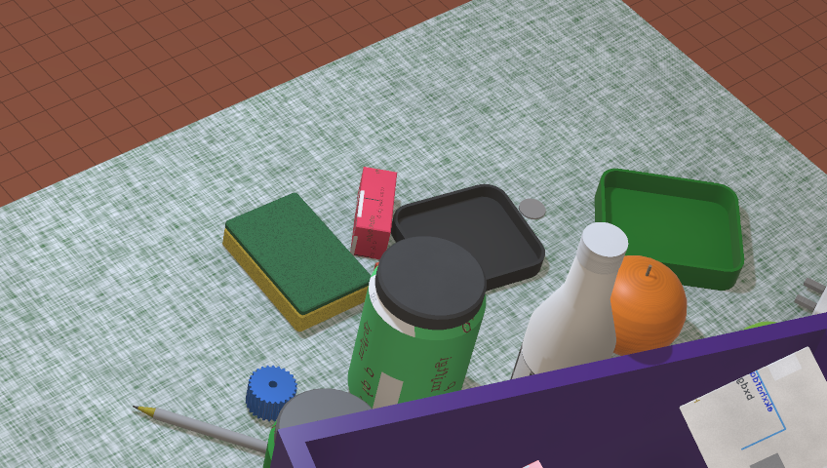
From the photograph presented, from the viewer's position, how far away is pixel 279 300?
1508mm

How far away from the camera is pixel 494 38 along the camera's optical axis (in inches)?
69.69

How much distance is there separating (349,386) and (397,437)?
21.0cm

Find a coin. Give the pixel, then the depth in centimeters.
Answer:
[531,209], 163.2 centimeters

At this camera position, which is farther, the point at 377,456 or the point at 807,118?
the point at 807,118

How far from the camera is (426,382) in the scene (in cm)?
141.6

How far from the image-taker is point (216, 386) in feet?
4.786

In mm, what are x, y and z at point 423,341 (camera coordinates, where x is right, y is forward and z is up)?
(7, 1383, -73)

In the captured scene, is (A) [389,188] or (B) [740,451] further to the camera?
(A) [389,188]

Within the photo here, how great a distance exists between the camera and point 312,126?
1657 millimetres

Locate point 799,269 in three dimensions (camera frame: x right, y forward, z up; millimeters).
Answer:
(311, 1640, -29)

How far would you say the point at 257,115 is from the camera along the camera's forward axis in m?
1.655

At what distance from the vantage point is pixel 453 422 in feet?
4.178

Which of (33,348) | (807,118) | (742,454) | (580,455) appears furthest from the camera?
(807,118)

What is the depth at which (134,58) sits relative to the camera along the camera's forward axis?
9.789 feet

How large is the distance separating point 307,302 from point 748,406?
37.9 centimetres

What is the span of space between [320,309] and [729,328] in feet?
1.070

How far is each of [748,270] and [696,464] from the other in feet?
0.800
